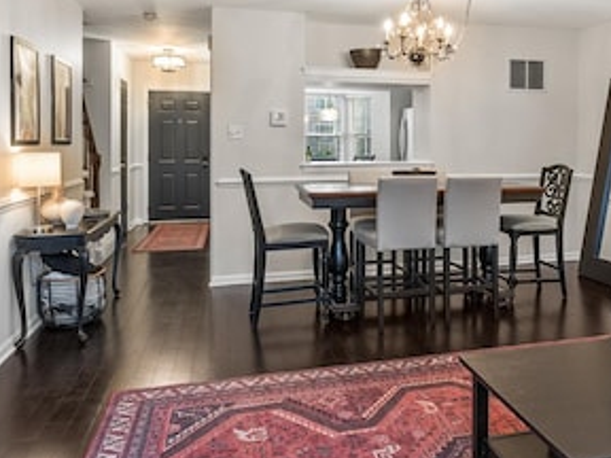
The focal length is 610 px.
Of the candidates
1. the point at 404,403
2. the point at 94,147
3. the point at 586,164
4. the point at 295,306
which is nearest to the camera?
the point at 404,403

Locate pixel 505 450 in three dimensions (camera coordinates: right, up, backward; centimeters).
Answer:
(70, -75, -214)

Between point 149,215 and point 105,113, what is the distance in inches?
92.1

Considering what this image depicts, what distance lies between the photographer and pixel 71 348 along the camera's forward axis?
4016mm

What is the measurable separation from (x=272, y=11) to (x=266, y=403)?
11.1ft

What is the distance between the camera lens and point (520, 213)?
18.8 ft

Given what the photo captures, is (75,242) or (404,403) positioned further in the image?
(75,242)

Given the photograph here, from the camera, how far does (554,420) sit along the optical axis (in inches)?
67.6

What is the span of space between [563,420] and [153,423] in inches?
71.1

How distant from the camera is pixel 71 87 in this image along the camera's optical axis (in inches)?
206

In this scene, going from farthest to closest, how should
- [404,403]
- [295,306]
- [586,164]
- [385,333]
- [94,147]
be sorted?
[94,147]
[586,164]
[295,306]
[385,333]
[404,403]

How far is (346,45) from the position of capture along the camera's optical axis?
5.50 m

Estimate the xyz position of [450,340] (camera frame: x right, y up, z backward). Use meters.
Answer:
(0.90, -0.67, -3.77)

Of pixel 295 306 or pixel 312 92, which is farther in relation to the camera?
pixel 312 92

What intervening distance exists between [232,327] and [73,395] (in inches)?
44.5

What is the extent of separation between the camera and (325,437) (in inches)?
104

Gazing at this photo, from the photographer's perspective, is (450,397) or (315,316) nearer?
(450,397)

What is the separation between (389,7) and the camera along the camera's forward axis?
15.7ft

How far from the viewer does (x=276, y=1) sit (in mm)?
4778

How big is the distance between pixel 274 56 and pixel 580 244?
345 cm

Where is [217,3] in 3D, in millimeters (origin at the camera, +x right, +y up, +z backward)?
(-691, 1840, -4973)

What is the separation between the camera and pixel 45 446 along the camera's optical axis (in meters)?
2.80

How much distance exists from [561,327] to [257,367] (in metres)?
1.95
